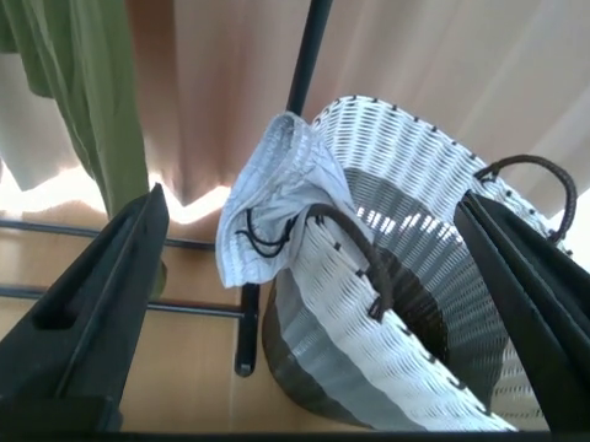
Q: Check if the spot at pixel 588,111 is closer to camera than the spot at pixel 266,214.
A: no
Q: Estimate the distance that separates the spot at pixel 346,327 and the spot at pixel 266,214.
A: 16.8 cm
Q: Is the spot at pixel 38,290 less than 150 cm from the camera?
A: yes
